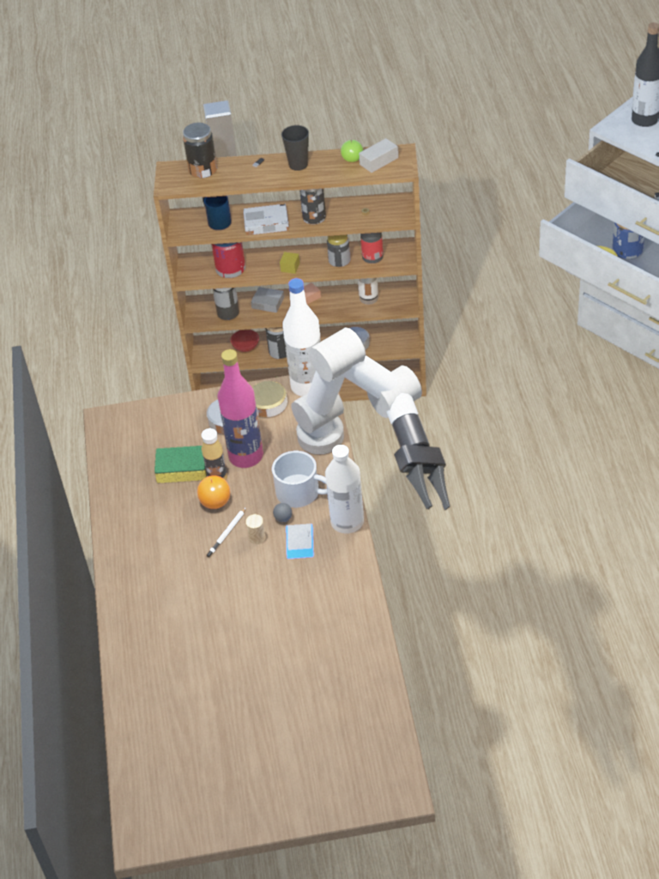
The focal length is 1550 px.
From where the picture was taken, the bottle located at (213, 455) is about 3.2 meters away.
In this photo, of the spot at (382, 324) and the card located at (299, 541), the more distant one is the spot at (382, 324).
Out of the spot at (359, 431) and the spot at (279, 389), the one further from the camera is the spot at (359, 431).
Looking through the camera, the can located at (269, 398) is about 3.4 meters away.
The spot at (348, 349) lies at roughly 3.0 meters from the camera.
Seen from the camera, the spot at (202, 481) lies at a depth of 3.2 meters.
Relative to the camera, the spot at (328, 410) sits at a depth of 3.2 meters.
